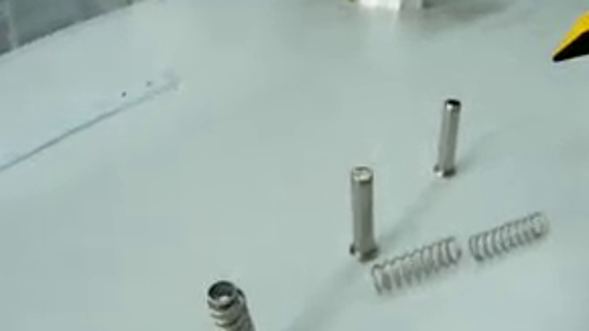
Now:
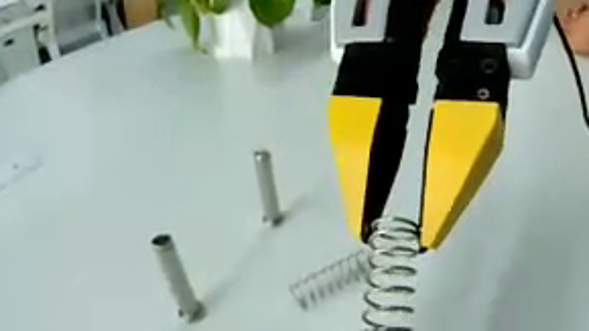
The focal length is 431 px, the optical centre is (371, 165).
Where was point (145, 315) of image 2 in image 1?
[309, 249]
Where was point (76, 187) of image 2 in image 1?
[222, 112]
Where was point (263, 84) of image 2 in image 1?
[414, 37]
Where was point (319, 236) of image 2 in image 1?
[493, 195]
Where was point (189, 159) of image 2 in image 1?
[349, 100]
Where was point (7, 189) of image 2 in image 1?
[140, 106]
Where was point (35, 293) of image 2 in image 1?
[177, 212]
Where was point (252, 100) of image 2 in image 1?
[407, 53]
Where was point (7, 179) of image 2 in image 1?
[139, 96]
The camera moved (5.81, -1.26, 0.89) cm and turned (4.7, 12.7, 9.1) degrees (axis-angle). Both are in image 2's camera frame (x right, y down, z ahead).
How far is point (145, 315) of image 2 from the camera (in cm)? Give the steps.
Same point in image 1: (309, 249)
Lens distortion: too large to triangulate
Estimated depth ≈ 22.8 cm
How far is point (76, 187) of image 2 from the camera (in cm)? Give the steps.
Same point in image 1: (222, 112)
Lens distortion: too large to triangulate
Estimated depth ≈ 35.3 cm
